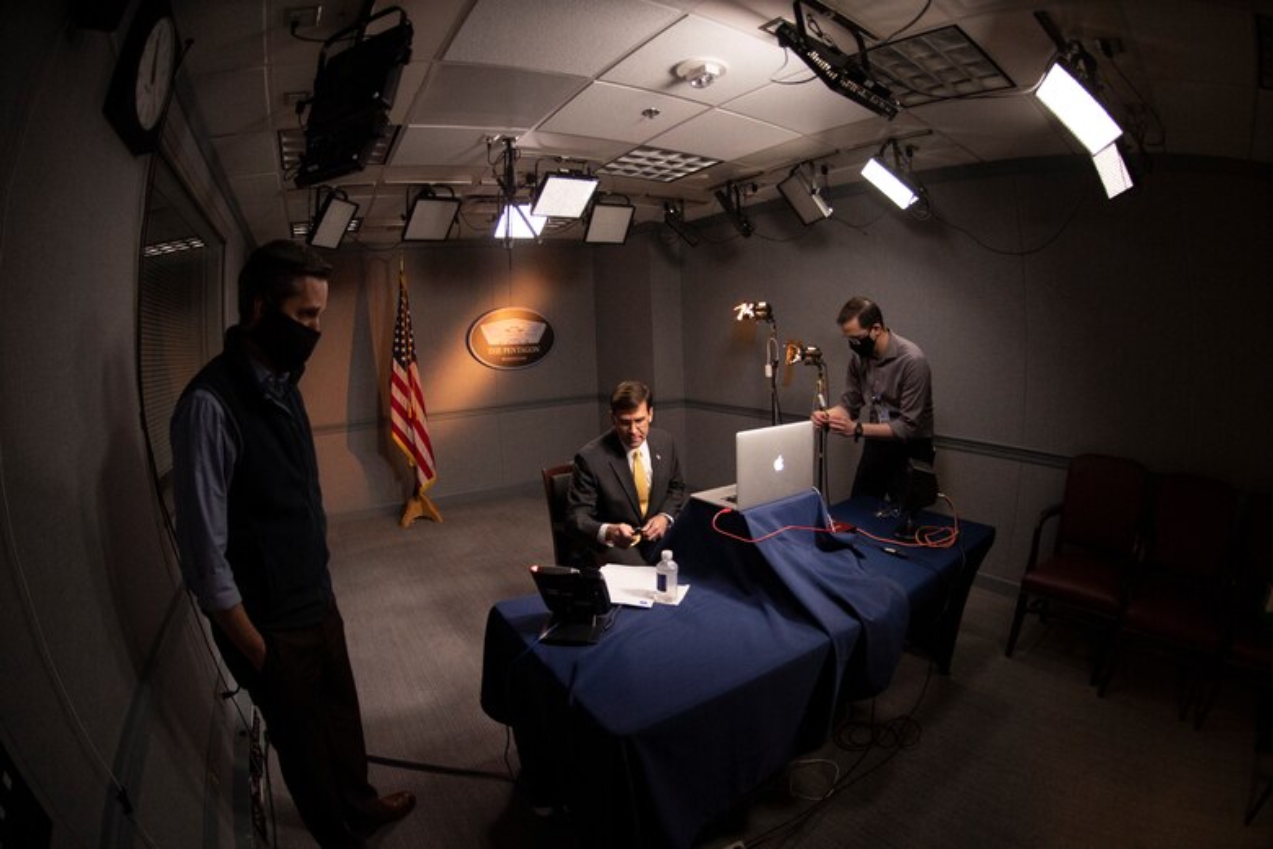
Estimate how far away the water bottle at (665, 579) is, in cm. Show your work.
Endpoints: (667, 549), (667, 603)
Physical size ≈ 18.5 cm
Size in pixels = 603 − 549 = 54 px
Focal length ≈ 600 px
Depth = focal length × physical size / size in pixels = 600 × 18.5 / 54 = 205.6 cm
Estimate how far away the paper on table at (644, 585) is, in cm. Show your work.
Endpoints: (605, 585), (689, 589)
Physical size ≈ 30.1 cm
Size in pixels = √((689 − 605)² + (589 − 585)²) = 84 px
Depth = focal length × physical size / size in pixels = 600 × 30.1 / 84 = 215.0 cm
